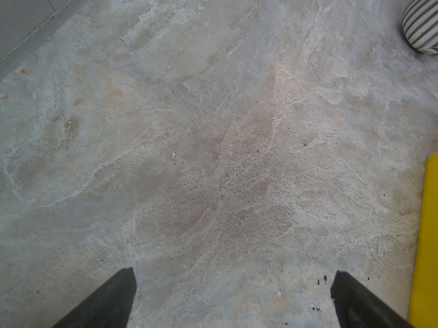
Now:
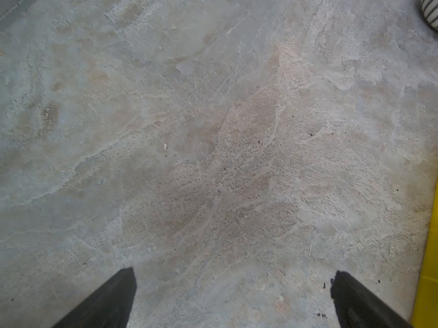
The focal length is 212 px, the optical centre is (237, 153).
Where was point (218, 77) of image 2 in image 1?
[221, 93]
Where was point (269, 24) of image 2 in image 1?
[266, 45]
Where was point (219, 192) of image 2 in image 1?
[222, 196]
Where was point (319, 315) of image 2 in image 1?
[314, 309]
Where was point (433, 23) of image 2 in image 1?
[413, 44]
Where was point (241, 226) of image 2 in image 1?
[242, 227]
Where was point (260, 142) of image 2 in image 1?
[258, 151]
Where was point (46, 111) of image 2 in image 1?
[68, 123]
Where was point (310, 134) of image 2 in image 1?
[303, 144]
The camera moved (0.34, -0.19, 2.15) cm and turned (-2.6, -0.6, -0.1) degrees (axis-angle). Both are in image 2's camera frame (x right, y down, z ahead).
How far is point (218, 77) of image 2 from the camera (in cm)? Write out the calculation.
Match in image 1: (221, 93)
Lens distortion: small, but non-square pixels can throw off triangulation
Depth ~ 21.2 cm
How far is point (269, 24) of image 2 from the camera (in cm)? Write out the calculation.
Match in image 1: (266, 45)
Lens distortion: small, but non-square pixels can throw off triangulation
Depth ~ 24.4 cm
